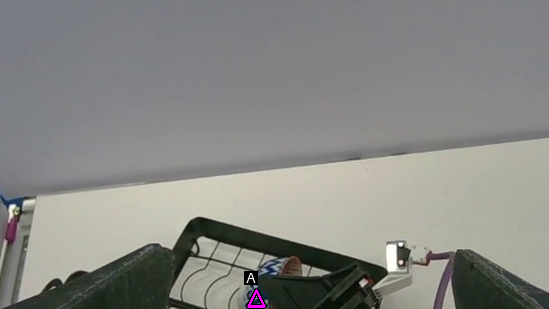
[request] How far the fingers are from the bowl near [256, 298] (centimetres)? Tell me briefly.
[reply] The gap from the gripper tips to the bowl near [256, 298] is around 44 centimetres.
